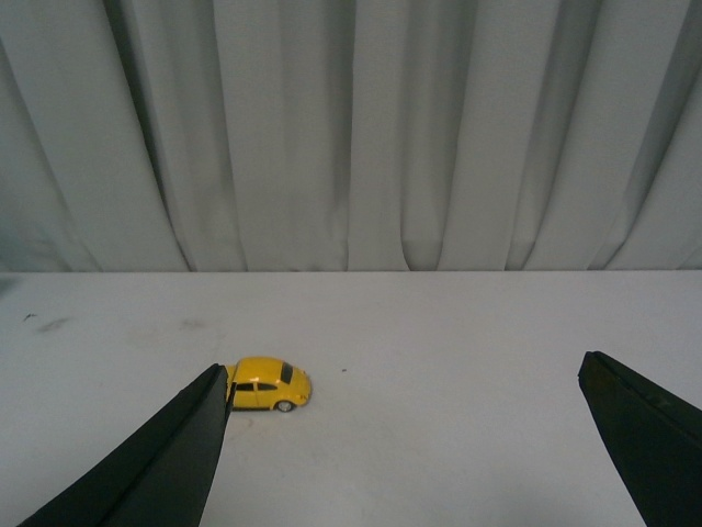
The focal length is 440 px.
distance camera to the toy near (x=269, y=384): 37.3 centimetres
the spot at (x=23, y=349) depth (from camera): 49.9 centimetres
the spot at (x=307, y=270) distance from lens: 58.4 centimetres
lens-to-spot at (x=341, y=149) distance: 48.2 centimetres
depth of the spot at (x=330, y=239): 55.1 centimetres
